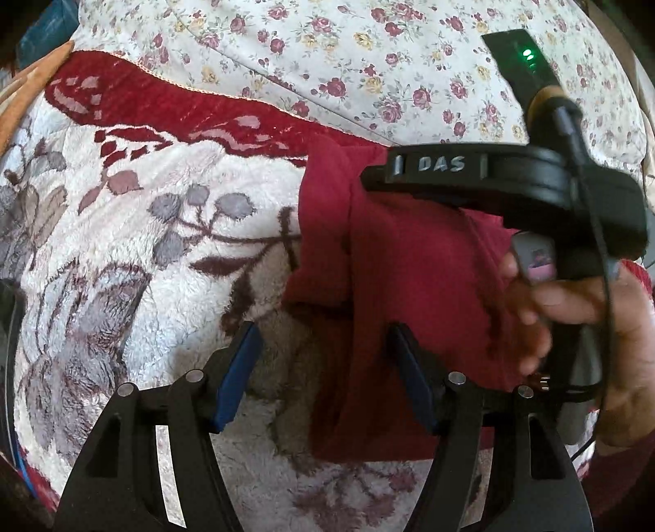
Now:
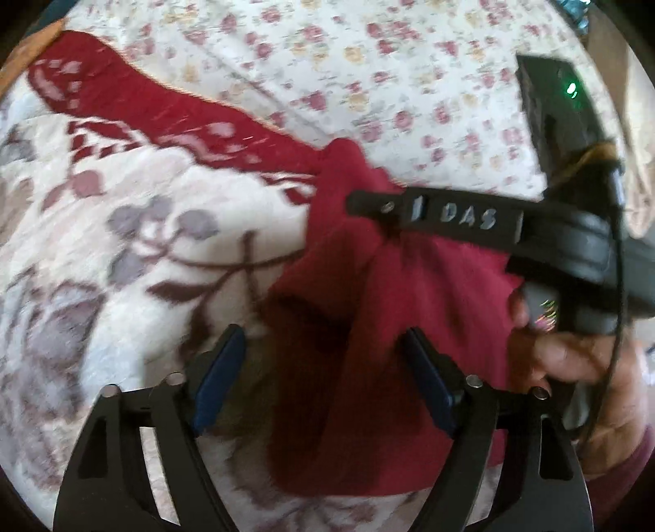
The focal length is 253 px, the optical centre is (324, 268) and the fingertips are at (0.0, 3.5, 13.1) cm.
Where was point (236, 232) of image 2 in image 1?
[271, 210]
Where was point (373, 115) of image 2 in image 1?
[391, 96]
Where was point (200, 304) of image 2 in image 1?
[242, 275]
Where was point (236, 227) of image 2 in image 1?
[271, 206]
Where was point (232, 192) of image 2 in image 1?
[265, 175]
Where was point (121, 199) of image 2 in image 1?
[159, 190]
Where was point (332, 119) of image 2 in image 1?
[352, 103]
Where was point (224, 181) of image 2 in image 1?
[256, 167]
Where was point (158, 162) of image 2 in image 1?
[192, 155]
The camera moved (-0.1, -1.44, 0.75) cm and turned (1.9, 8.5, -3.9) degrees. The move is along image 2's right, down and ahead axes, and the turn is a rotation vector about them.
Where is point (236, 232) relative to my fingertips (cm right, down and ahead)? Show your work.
Match in image 1: (271, 210)
Lens distortion: small
Corrected for the turn = (271, 210) rotated by (-1.9, -8.5, 3.9) degrees = (235, 212)
Parallax in y = 212 - 232 = -20 px
Pixels from centre = 212 - 268 = -56 px
Depth = (focal length * move down - pixels from centre * move ahead) / parallax = (253 * (-1.44) - (-56) * 0.75) / (-20) = (-364.32 - (-42)) / (-20) = -322.32 / (-20) = 16.1 cm
Right of the camera ≈ -5.9 cm
Down from the camera ≈ -2.4 cm
From the fingertips = (right, down, depth) - fingertips = (-5.9, -2.4, 16.1) - (0.0, 3.5, 13.1) = (-5.9, -5.9, 3.0) cm
Between the fingers? no
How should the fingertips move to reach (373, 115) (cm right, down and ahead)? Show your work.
Match in image 1: (391, 96)
Lens distortion: too large to triangulate
Depth by eye ≈ 26.7 cm
Right of the camera ≈ 6.1 cm
Down from the camera ≈ -19.0 cm
From the fingertips = (right, down, depth) - fingertips = (6.1, -19.0, 26.7) - (0.0, 3.5, 13.1) = (6.1, -22.5, 13.6) cm
Between the fingers? no
